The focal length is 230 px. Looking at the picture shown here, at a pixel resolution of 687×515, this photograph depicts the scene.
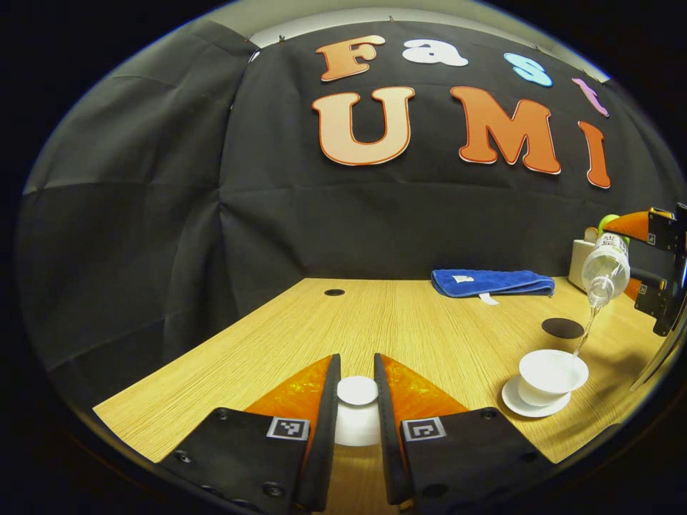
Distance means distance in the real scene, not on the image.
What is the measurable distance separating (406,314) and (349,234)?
341mm

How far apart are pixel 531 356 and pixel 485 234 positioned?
529mm

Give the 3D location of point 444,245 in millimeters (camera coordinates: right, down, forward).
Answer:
(302, -42, 643)

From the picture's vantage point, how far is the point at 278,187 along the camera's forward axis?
0.667 metres

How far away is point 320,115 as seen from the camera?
1.935 feet

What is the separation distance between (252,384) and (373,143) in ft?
2.289

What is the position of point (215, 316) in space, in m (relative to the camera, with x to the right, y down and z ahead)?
(-0.393, 0.200, 0.598)

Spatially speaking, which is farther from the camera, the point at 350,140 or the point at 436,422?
the point at 350,140

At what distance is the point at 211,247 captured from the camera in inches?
23.29

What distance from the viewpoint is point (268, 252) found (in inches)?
27.86

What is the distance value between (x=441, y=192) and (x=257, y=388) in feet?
2.187

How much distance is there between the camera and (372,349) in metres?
0.324

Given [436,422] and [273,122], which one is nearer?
[436,422]

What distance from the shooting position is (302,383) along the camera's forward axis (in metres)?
0.106

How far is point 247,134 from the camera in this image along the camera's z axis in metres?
0.604

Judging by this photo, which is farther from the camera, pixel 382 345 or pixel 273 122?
pixel 273 122

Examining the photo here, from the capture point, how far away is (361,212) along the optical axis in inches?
26.18
